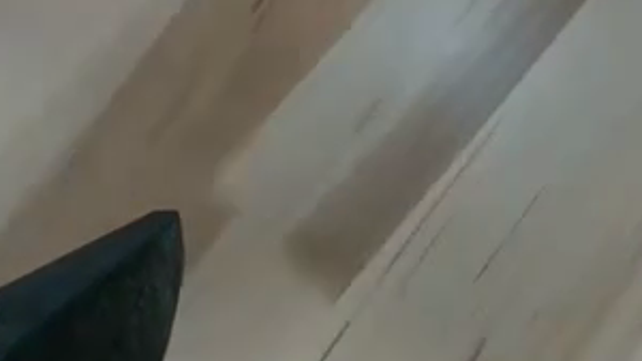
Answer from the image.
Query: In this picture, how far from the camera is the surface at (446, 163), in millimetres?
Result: Roughly 185 mm.
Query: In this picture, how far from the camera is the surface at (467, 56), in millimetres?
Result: Roughly 187 mm.
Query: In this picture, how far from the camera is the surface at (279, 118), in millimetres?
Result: Roughly 182 mm.
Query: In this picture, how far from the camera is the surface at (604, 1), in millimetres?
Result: Roughly 190 mm.
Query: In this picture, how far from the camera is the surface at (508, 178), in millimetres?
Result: Roughly 187 mm.
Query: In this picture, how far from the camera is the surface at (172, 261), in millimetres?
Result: Roughly 104 mm.
